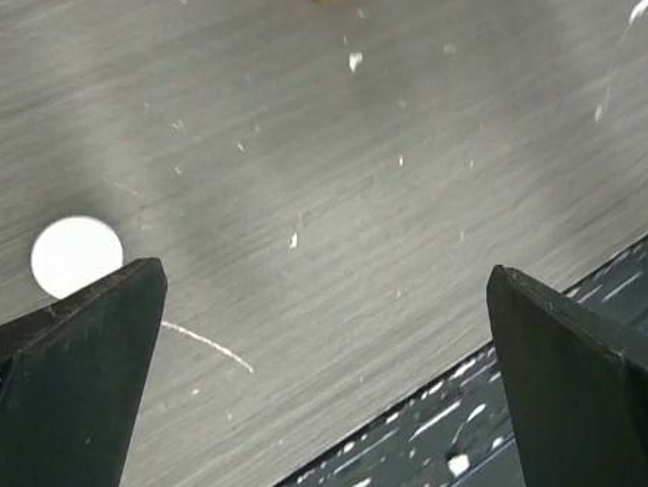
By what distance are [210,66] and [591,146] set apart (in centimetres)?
26.2

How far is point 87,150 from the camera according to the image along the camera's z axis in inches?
10.77

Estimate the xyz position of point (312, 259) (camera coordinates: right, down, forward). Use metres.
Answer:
(-0.006, 0.009, 0.319)

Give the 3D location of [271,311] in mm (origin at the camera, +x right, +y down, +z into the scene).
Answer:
(-28, 36, 312)

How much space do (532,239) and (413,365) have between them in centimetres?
11.5

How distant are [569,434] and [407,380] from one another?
0.818 ft

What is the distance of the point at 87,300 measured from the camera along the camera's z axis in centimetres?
11.2

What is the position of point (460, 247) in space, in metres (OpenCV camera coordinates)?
(0.084, 0.002, 0.354)

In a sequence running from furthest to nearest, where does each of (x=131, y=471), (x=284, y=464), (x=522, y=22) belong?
(x=522, y=22) → (x=284, y=464) → (x=131, y=471)

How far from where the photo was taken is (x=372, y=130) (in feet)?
1.07

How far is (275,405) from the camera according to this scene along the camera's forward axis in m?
0.32

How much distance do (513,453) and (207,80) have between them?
0.30m

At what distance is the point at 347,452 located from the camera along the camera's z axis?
0.33 m

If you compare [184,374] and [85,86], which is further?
[184,374]

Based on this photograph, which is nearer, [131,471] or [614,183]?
[131,471]

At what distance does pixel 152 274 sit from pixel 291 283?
0.18m

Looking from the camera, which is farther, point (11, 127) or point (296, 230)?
point (296, 230)

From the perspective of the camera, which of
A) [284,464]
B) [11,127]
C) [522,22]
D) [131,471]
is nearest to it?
[11,127]

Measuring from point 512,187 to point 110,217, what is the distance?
0.24m

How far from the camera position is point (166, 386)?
0.29m

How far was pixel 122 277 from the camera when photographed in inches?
5.06

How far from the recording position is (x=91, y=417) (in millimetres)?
108

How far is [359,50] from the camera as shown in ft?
1.05
